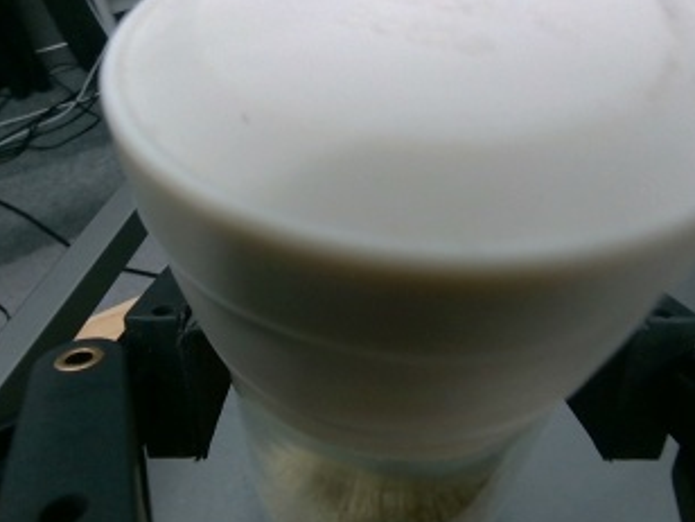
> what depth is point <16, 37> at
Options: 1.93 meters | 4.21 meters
1.93 meters
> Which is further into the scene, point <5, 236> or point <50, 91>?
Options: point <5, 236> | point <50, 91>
point <50, 91>
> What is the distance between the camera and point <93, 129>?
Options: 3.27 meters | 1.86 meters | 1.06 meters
1.86 meters
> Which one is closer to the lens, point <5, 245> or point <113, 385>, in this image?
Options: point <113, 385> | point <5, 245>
point <113, 385>
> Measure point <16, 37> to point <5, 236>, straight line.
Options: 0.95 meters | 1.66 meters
0.95 meters
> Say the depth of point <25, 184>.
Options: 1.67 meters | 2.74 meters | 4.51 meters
1.67 meters
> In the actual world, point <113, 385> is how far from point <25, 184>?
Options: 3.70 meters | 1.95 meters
1.95 meters
